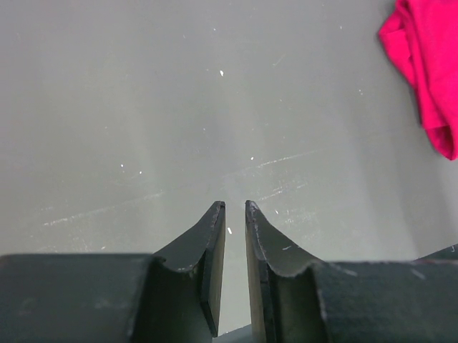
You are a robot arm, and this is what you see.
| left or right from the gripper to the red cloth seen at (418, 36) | Right |
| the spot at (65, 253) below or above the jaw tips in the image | Below |
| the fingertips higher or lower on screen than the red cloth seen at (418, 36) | Lower |
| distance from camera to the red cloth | 34.3 centimeters |
